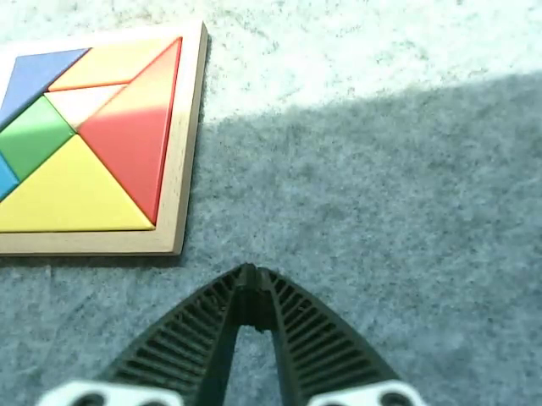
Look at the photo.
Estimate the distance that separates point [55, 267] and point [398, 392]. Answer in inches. 6.4 inches
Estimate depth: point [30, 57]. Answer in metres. 0.209 metres
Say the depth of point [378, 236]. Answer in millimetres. 151 millimetres
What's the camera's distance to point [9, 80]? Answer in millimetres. 208 millimetres
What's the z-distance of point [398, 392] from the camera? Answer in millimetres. 75 millimetres
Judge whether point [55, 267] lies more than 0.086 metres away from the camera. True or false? true
